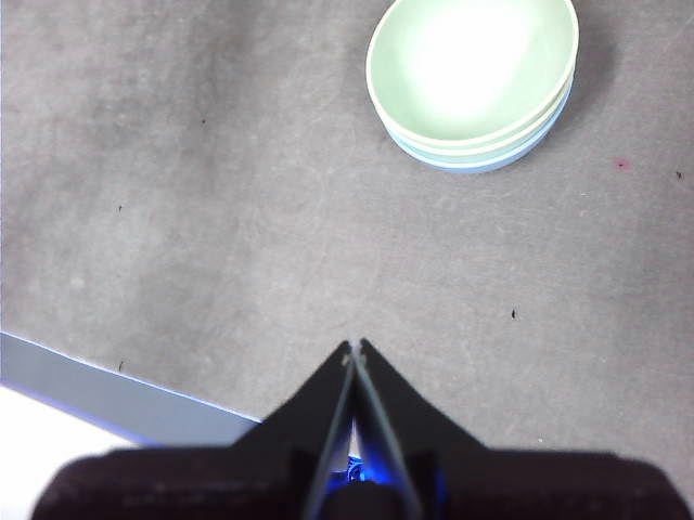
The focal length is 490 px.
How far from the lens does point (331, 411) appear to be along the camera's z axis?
0.092 meters

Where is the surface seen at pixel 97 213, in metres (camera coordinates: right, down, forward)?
(-0.267, -0.046, 0.507)

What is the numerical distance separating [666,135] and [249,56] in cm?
37.4

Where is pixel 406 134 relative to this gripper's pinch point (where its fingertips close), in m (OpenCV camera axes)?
(0.033, -0.108, 0.190)

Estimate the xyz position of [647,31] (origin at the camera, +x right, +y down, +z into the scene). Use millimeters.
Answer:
(223, -173, 373)

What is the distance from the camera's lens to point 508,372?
34.9 centimetres

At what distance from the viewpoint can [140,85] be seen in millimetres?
529

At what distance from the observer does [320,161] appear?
43.7 cm

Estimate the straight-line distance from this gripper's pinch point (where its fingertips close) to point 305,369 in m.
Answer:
0.275

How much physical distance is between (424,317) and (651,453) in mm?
169

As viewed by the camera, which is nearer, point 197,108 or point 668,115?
point 668,115

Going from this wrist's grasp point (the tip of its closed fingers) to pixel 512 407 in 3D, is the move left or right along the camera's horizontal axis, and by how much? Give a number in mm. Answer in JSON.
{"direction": "right", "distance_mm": 110}

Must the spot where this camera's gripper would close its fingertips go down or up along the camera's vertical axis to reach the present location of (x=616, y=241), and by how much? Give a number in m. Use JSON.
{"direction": "up", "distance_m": 0.038}

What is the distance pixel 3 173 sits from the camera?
22.29 inches

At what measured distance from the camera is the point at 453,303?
1.222 ft

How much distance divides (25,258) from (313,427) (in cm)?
55.8

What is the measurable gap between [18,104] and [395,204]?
19.41 inches

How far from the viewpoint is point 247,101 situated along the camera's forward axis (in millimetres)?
478

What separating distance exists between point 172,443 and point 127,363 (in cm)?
8.7

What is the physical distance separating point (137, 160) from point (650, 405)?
1.628 ft

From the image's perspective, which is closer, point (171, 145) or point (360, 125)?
point (360, 125)

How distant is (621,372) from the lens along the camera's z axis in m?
0.327

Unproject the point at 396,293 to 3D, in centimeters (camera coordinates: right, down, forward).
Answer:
(3.2, 2.8, 38.9)

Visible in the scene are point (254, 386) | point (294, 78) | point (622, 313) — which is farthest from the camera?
point (294, 78)

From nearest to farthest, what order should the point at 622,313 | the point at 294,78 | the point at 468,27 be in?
1. the point at 622,313
2. the point at 468,27
3. the point at 294,78

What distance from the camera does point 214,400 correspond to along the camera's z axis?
417mm

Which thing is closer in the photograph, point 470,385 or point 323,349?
point 470,385
